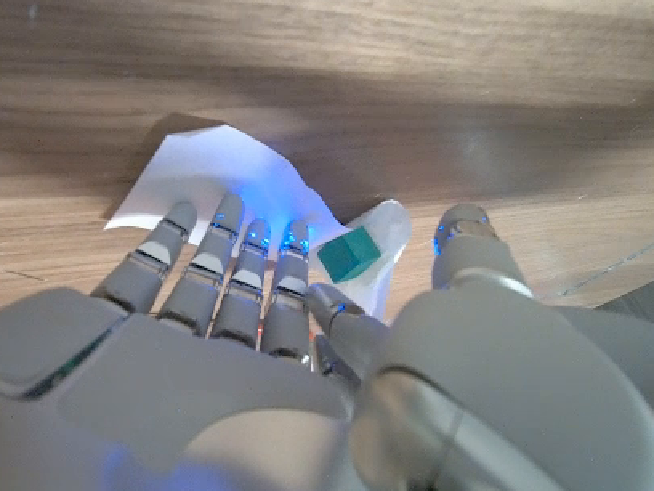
Prompt: Let me know the depth of the small blue block at pixel (x=350, y=254).
Response: I'd estimate 6.7 inches.

Prompt: closest to cam between pixel (x=547, y=239) and pixel (x=273, y=177)?
Response: Pretty sure it's pixel (x=273, y=177).

Prompt: I'm trying to figure out if pixel (x=121, y=251) or pixel (x=324, y=87) is closer to the camera. Which?
Response: Pixel (x=324, y=87) is the nearer one.

